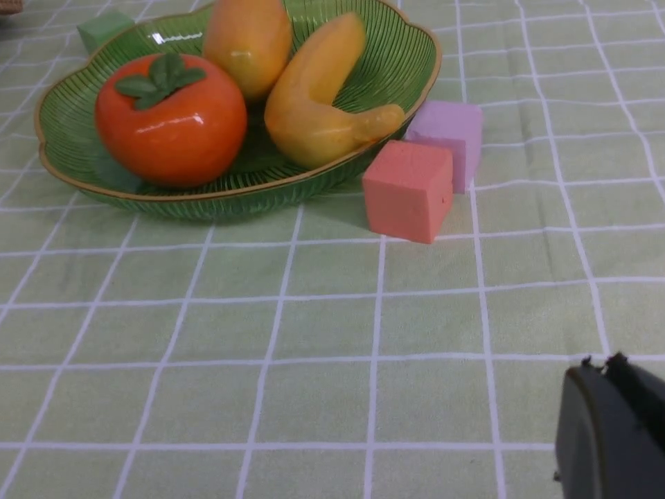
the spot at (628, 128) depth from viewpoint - 368mm
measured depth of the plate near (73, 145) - 395mm
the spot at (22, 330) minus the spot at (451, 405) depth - 70mm
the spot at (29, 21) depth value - 638mm
